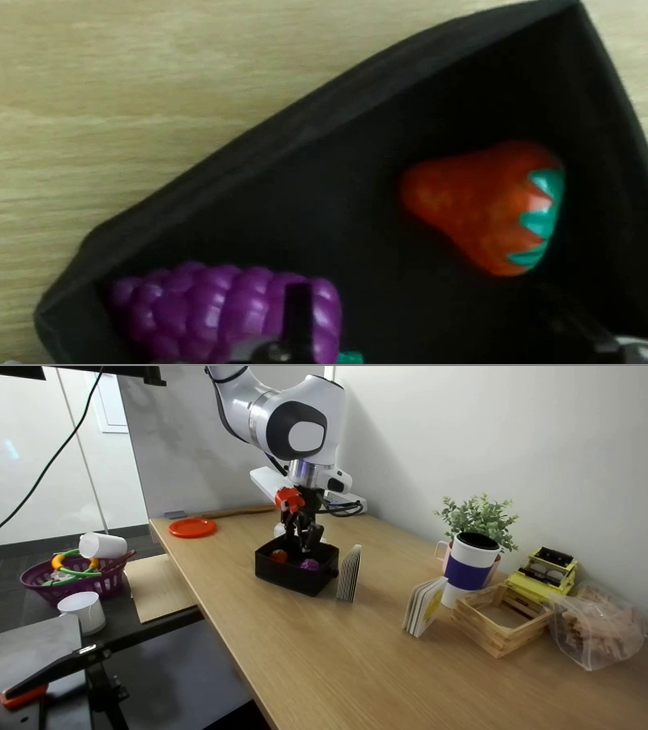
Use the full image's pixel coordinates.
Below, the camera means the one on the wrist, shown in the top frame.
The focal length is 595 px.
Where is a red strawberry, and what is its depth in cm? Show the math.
Position in the image: (475, 202)
Edges: (448, 156), (551, 239)
Span in the image = sqrt((551 - 448)**2 + (239 - 156)**2) = 132 px
Real span ~ 4.2 cm
Depth = focal length * real span / span in the image = 595 * 4.2 / 132 = 18.9 cm
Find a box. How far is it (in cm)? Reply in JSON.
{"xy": [329, 114], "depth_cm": 15.4}
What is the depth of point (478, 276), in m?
0.228
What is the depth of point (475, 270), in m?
0.228
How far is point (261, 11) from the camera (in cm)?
19.9
